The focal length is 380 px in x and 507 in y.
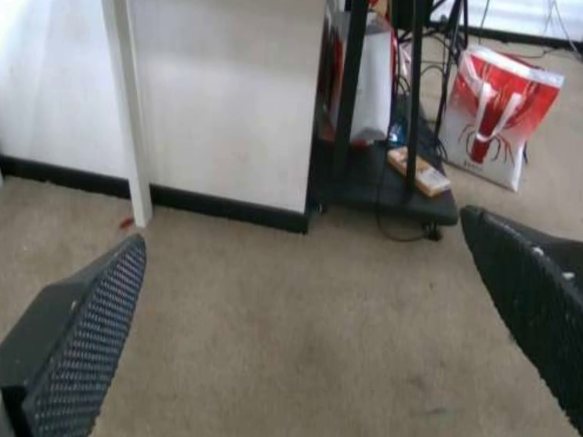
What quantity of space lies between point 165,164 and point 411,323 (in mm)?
683

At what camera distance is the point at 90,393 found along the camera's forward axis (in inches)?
3.44

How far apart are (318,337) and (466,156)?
83.8cm

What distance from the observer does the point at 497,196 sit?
1.294 metres

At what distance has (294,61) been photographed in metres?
0.848

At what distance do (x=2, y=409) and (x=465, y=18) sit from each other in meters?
1.767

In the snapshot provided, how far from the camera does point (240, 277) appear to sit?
912mm

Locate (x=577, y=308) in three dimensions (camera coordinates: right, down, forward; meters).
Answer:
(0.055, 0.013, 0.076)

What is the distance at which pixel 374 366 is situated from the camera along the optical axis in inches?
31.16

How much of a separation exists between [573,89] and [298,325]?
213.7 cm

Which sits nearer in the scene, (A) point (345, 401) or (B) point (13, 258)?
(A) point (345, 401)

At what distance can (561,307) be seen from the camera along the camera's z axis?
8.1 centimetres

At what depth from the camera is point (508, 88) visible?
1.222 metres

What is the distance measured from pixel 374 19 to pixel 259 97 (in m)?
0.473

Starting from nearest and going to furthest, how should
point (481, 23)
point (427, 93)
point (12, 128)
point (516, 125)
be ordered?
point (12, 128) < point (516, 125) < point (427, 93) < point (481, 23)

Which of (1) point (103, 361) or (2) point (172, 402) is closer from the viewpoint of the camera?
(1) point (103, 361)

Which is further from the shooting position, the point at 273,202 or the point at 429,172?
the point at 429,172

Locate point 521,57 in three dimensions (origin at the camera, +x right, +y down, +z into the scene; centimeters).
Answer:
(148.7, -78.3, 251.0)

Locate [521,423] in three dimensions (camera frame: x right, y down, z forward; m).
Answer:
(0.433, 0.289, 0.748)

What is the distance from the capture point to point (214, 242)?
0.986 m

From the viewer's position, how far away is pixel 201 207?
1.043 metres

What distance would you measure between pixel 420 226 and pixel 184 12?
0.772 m

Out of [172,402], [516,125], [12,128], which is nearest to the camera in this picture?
[172,402]
